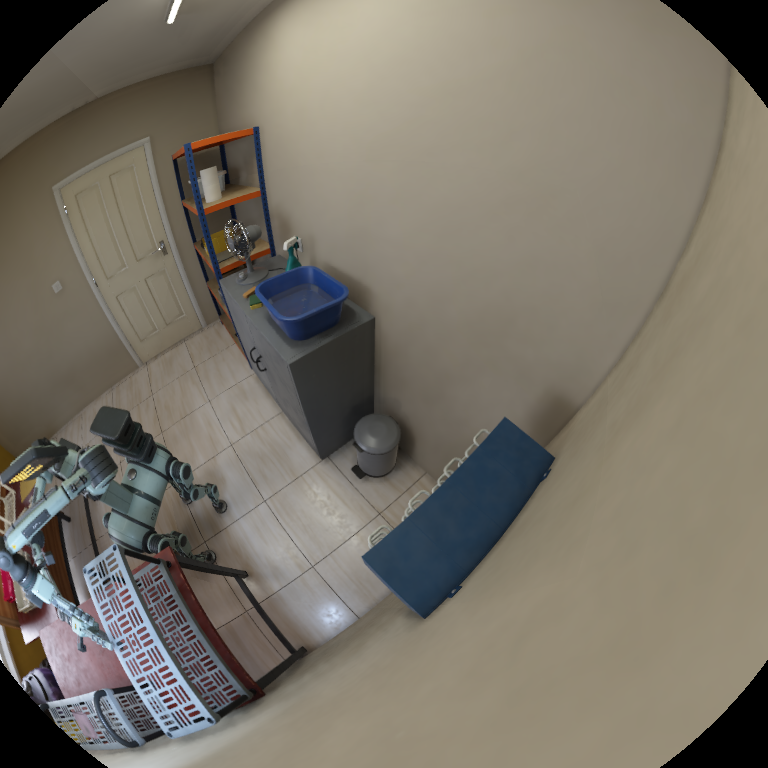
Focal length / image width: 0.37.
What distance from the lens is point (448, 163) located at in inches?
23.41

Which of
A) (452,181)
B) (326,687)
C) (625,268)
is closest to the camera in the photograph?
(326,687)

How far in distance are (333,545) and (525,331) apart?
143.8 cm

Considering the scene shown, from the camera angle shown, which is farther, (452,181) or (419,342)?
(419,342)

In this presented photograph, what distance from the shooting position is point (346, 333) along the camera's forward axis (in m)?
1.196

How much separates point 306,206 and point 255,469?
1.591 m

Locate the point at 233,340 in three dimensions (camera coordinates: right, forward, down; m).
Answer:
(-1.454, 2.470, -0.420)

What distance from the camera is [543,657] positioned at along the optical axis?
0.302ft

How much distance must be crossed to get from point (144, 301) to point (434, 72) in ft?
9.276

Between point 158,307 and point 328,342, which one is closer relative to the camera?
point 328,342

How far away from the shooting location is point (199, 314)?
8.104ft

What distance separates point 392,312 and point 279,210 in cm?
102.2

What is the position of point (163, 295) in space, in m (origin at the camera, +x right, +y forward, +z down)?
(-2.109, 2.063, -0.846)

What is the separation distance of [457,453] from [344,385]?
65.6cm

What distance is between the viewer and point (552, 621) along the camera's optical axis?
0.392ft

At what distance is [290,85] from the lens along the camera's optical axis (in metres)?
0.725

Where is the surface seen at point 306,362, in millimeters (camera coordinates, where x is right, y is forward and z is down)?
(-315, 1129, -87)

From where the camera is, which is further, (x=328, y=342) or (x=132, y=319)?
(x=132, y=319)

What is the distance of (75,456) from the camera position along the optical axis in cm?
51.6

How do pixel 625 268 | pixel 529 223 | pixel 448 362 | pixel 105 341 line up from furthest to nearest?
pixel 105 341 > pixel 448 362 > pixel 529 223 > pixel 625 268

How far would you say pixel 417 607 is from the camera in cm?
38.1

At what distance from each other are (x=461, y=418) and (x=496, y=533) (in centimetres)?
72.7

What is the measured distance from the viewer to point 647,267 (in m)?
0.376
